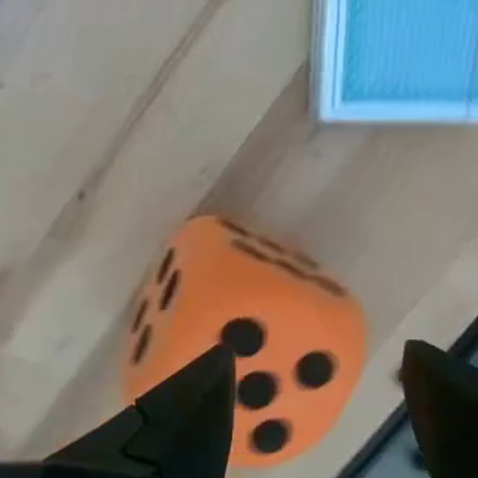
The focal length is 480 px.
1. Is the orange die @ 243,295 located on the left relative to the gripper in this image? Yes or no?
yes
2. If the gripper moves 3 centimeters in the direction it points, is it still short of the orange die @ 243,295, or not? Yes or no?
yes
